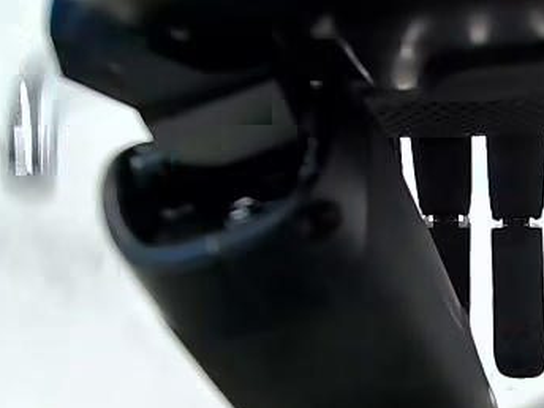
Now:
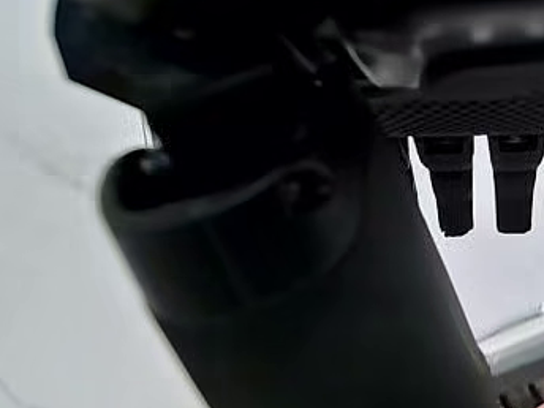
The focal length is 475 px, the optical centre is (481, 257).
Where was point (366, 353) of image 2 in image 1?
on the gripper
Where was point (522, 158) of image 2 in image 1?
on the gripper
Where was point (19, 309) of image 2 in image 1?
out of view
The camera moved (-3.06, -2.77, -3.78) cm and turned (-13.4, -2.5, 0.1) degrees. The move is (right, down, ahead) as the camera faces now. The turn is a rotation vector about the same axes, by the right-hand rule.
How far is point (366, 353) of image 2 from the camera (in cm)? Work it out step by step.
In image 1: it moves with the camera, so can't triangulate
Estimated depth ≈ 6.0 cm
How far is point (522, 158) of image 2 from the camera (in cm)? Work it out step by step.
In image 1: it moves with the camera, so can't triangulate
Estimated depth ≈ 12.1 cm
